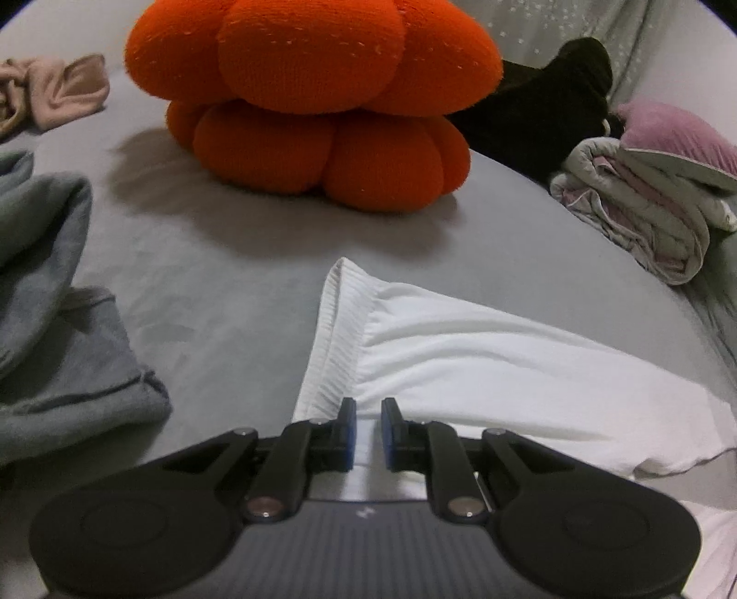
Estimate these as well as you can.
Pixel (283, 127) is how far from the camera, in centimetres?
Roughly 25.6 centimetres
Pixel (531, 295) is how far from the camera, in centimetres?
Roughly 32.3 centimetres
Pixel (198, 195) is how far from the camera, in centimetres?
Roughly 26.8 centimetres
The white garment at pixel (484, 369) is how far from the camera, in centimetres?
Roughly 20.7 centimetres
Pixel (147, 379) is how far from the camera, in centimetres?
Roughly 11.8 centimetres
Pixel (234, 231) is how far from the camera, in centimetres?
Roughly 24.9 centimetres
